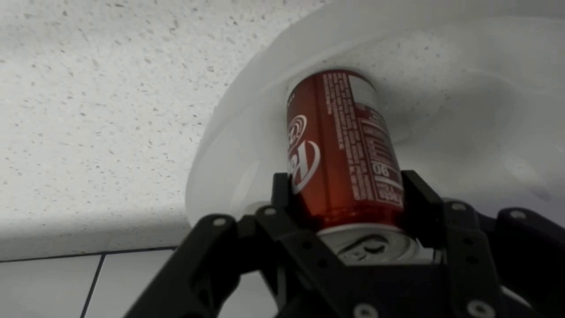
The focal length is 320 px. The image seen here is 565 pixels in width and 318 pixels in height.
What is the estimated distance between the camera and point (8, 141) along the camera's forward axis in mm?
231

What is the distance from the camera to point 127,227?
1.079ft

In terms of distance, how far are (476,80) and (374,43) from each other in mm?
72

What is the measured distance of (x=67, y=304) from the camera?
338mm

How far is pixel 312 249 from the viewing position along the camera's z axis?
0.091m

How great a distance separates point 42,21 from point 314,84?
0.145 metres

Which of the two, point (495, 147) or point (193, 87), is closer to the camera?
point (193, 87)

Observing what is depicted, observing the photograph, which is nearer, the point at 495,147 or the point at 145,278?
the point at 495,147

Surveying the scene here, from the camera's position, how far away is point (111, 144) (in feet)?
0.776

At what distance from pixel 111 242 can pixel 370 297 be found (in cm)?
35.6

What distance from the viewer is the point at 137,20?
0.167 m

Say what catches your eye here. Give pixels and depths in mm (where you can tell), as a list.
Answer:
- clear bowl (238, 145)
- dark red-brown dr pepper can (340, 145): 148 mm

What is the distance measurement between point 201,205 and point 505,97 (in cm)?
19.4

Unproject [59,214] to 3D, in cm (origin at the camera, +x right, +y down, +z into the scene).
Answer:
(-21.5, 5.7, 30.7)

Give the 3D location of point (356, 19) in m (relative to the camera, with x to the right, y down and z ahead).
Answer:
(0.020, -0.038, 0.090)

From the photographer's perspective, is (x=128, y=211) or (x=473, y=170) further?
(x=128, y=211)

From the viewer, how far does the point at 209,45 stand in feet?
0.587

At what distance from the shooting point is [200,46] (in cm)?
17.9
